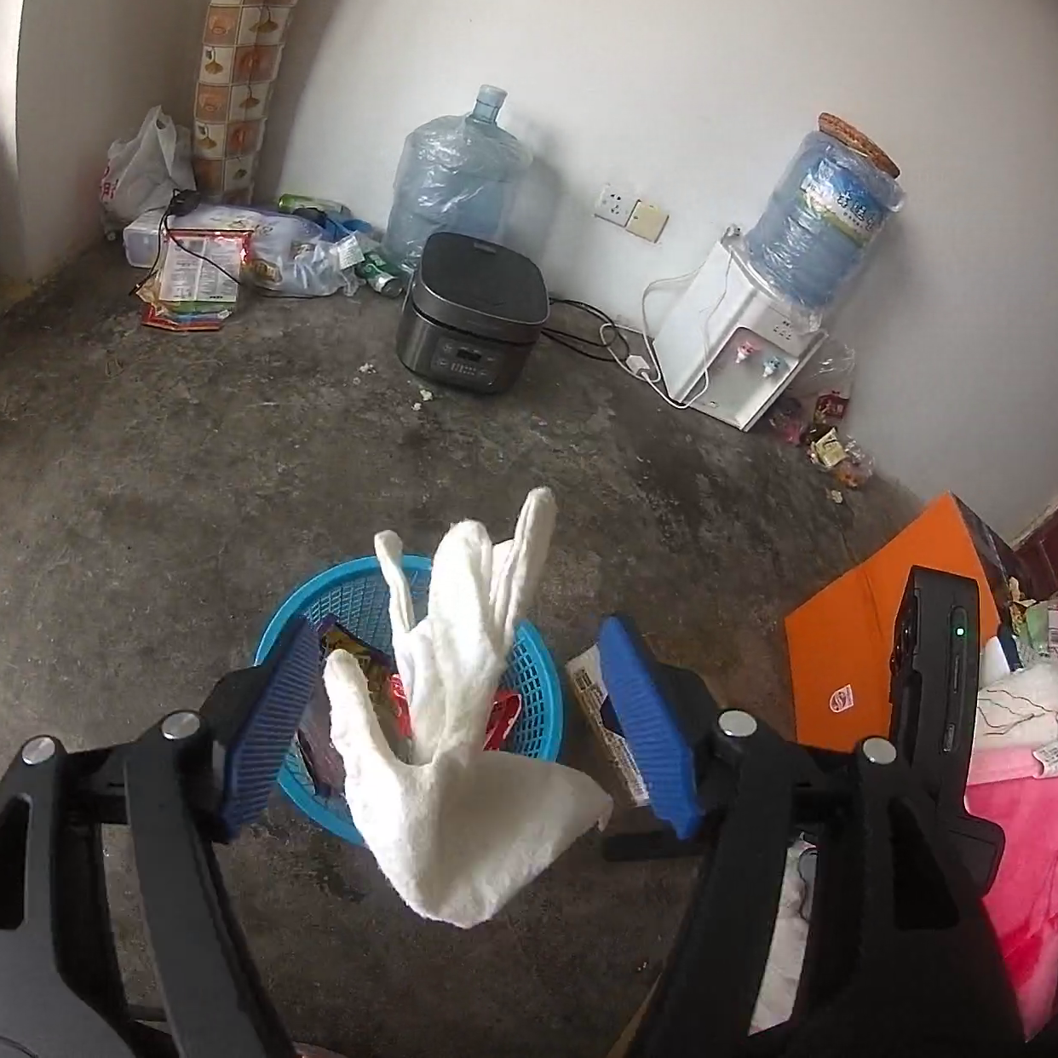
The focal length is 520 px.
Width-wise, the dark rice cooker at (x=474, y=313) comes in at 22.3cm.
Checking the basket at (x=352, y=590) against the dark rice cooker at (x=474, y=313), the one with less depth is the basket.
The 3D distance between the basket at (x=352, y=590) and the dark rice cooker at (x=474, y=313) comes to 49.9cm.
